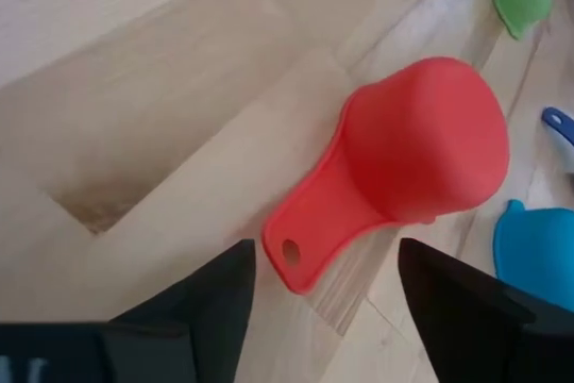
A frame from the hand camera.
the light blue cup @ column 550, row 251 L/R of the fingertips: Right
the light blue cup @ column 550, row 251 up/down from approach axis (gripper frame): 4cm down
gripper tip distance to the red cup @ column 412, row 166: 5cm
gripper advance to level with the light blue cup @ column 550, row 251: 8cm
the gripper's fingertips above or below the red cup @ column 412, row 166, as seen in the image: Below
